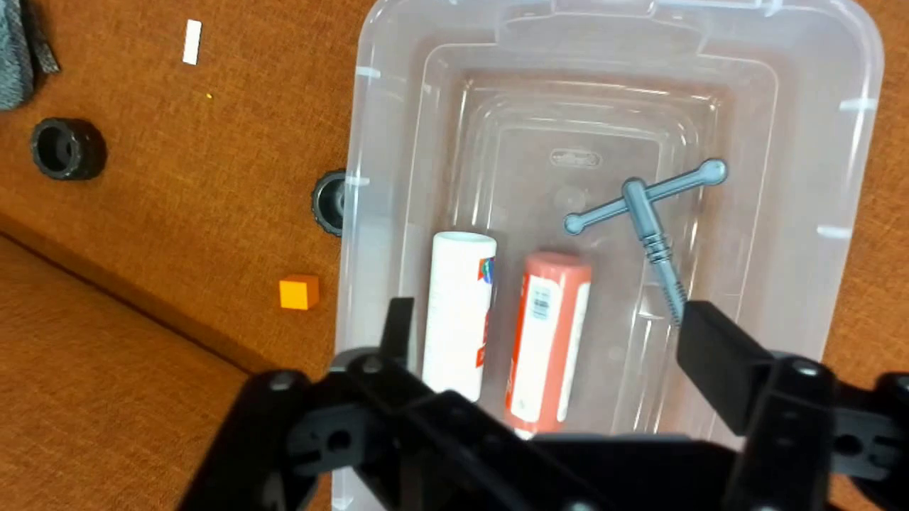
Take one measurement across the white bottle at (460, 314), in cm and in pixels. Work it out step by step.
Physical span ≈ 5.1 cm
Opposite edges: (427, 311), (487, 318)
Apparent span = sqrt((487 - 427)^2 + (318 - 311)^2) = 60 px
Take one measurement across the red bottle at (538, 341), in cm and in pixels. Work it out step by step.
Physical span ≈ 5.2 cm
Opposite edges: (516, 338), (578, 347)
Apparent span = sqrt((578 - 516)^2 + (347 - 338)^2) = 63 px
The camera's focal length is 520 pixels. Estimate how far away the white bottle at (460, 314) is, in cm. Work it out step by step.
Distance from the camera = focal length * physical span / apparent span = 520 * 5.1 / 60 = 44.2 cm
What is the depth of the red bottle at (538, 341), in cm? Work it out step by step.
Distance from the camera = focal length * physical span / apparent span = 520 * 5.2 / 63 = 42.9 cm
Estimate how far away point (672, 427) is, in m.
0.43
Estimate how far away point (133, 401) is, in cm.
43.3
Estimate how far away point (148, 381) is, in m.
0.46
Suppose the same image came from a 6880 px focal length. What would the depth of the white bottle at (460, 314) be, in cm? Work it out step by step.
Distance from the camera = focal length * physical span / apparent span = 6880 * 5.1 / 60 = 584.8 cm
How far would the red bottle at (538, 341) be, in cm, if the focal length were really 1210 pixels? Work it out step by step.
Distance from the camera = focal length * physical span / apparent span = 1210 * 5.2 / 63 = 99.9 cm
